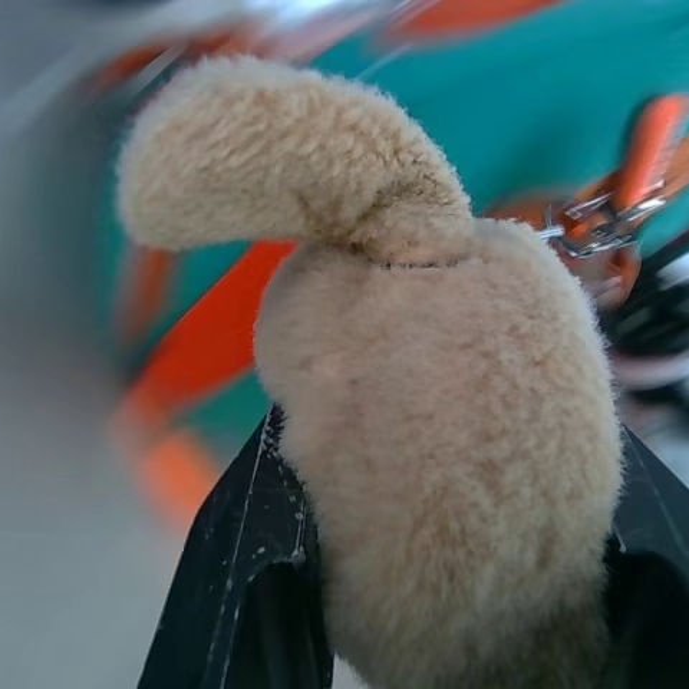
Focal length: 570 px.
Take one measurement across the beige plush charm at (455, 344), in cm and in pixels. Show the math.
Actual size ~ 4.0 cm
Edge pixels: (284, 429), (579, 283)
Size in pixels = sqrt((579 - 284)**2 + (429 - 283)**2) = 329 px
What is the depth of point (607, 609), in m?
0.061
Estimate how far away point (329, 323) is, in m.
0.068
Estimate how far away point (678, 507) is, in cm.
6.2
